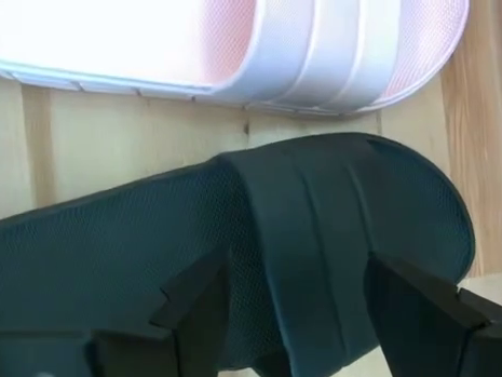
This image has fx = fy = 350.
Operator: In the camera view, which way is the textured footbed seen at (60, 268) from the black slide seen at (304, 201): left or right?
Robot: left
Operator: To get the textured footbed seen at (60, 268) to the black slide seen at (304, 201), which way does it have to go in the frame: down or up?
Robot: up
